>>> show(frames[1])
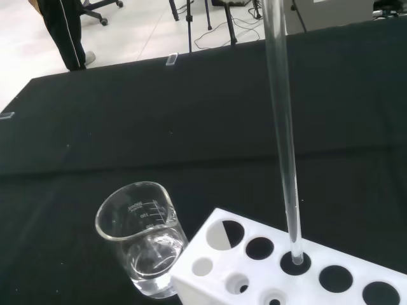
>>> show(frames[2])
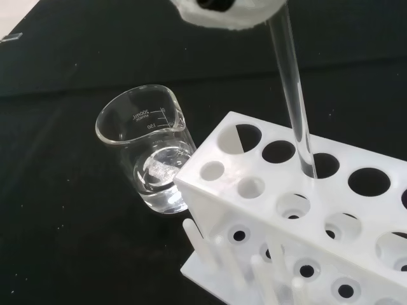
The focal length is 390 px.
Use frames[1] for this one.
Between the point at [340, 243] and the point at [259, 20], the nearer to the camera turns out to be the point at [340, 243].
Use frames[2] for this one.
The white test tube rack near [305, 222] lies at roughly 212 millimetres from the camera.
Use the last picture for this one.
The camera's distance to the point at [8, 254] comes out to 376 millimetres.
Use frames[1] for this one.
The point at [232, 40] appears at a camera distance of 2473 millimetres.
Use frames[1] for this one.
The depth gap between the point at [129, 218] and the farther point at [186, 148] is 171 millimetres.
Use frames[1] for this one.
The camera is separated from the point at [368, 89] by 555 millimetres.
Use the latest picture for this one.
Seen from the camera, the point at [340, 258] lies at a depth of 195 millimetres.
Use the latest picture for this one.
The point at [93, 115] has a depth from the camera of 494 millimetres.
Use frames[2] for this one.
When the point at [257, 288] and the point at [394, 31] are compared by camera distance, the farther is the point at [394, 31].
